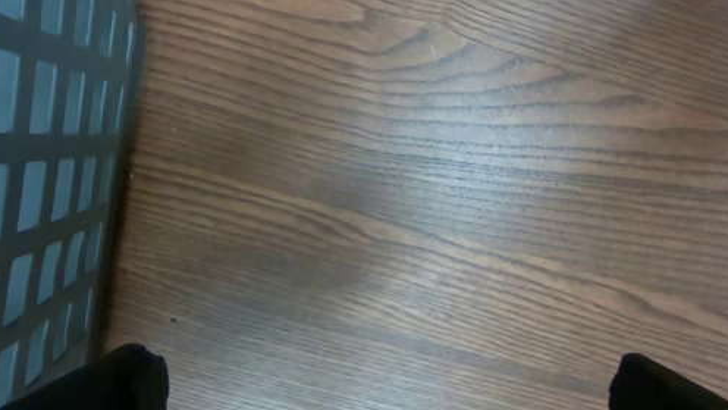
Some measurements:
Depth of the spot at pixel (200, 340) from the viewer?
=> About 12.4 inches.
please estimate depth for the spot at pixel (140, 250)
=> About 12.1 inches.
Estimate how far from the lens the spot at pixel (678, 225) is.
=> About 12.1 inches.
